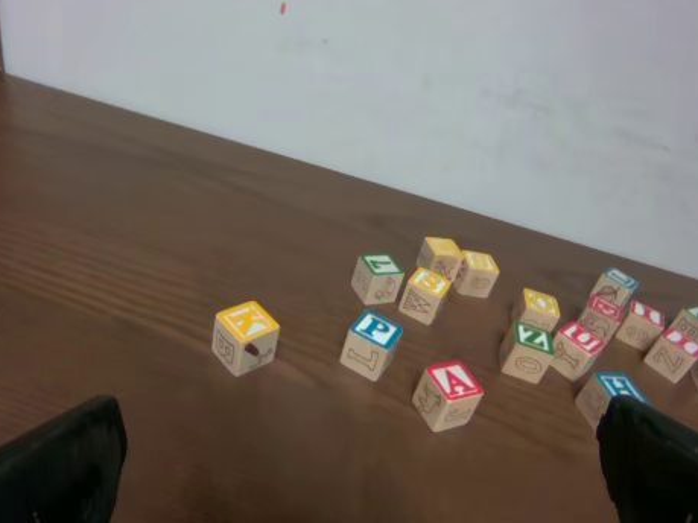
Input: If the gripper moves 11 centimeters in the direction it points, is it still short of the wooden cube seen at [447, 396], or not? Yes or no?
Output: yes
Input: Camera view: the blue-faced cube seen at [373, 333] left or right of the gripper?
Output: right
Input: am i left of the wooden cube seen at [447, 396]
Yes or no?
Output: yes
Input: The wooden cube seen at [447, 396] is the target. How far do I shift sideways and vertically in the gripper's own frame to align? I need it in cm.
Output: 5.5 centimeters right, then 13.8 centimeters down
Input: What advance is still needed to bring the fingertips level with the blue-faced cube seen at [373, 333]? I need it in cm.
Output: 19.9 centimeters
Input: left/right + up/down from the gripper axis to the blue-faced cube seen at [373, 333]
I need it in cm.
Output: 1.0 centimeters right, then 12.1 centimeters down
